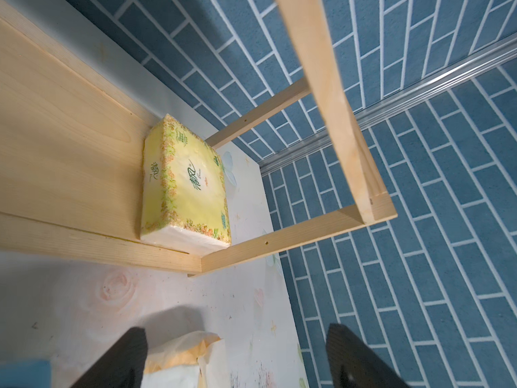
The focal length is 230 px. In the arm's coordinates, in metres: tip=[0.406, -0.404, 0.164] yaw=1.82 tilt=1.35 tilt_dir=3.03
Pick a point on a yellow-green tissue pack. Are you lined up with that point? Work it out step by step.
Yellow-green tissue pack: pixel (184, 221)
Going straight down, the gripper lands at: (59, 355)
Gap right in the picture ≈ 0.025 m
Gap up in the picture ≈ 0.090 m
Picture right, in the arm's axes = (cos(yaw), sin(yaw)) = (cos(1.82), sin(1.82)) = (-0.247, 0.969)
Picture up, in the arm's axes = (-sin(yaw), cos(yaw)) = (-0.969, -0.247)
Move = gap right · picture right + gap up · picture up = 0.025 · (-0.247, 0.969) + 0.090 · (-0.969, -0.247) = (-0.093, 0.002) m
New position = tip + move = (0.406, -0.404) + (-0.093, 0.002) = (0.313, -0.402) m
Length of the move = √((-0.093)² + 0.002²) = 0.093 m
Lined up (within 0.02 m)? 0.093 ≥ 0.02, so no
